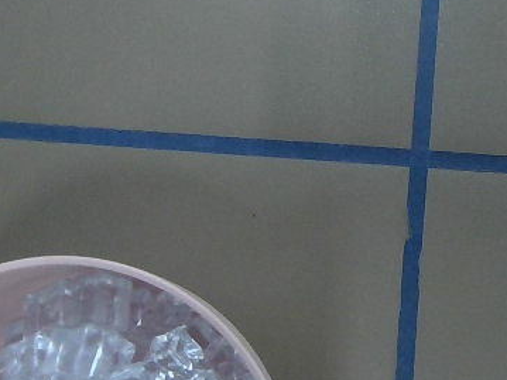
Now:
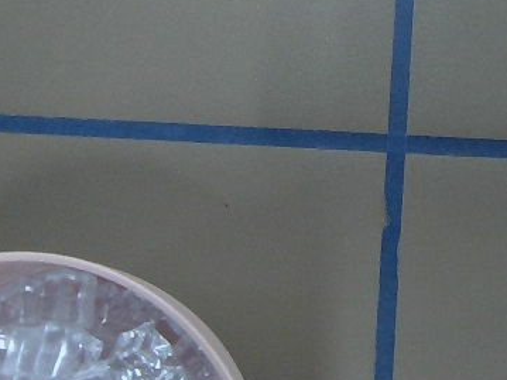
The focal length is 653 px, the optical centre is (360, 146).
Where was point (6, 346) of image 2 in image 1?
[45, 347]
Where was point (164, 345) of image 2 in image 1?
[195, 349]
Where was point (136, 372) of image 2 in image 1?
[169, 374]
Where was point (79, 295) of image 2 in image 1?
[115, 299]
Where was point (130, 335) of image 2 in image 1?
[164, 338]
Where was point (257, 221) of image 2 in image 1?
[283, 231]
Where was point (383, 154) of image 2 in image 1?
[406, 168]
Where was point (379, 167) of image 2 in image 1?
[402, 181]
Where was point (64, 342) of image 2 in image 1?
[100, 344]
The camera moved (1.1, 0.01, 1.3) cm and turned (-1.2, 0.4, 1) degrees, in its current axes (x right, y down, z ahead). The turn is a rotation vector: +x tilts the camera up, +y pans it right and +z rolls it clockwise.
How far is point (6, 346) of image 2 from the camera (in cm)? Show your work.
Match in image 1: (45, 347)
Lens distortion: small
Without the rotation = (45, 347) rotated by (1.2, -0.4, -1) degrees = (45, 338)
Shift in x = 45 - 6 = 39 px
Pixels from centre = 45 - 360 = -315 px
Depth = (focal length · move right - pixels from centre · move ahead) / shift = (653 · 1.1 - (-315) · 1.3) / 39 = (718.3 - (-409.5)) / 39 = 1127.8 / 39 = 28.9 cm
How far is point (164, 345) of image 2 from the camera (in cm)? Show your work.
Match in image 1: (195, 349)
Lens distortion: small
Without the rotation = (195, 349) rotated by (1.2, -0.4, -1) degrees = (195, 337)
Shift in x = 195 - 164 = 31 px
Pixels from centre = 195 - 360 = -165 px
Depth = (focal length · move right - pixels from centre · move ahead) / shift = (653 · 1.1 - (-165) · 1.3) / 31 = (718.3 - (-214.5)) / 31 = 932.8 / 31 = 30.1 cm
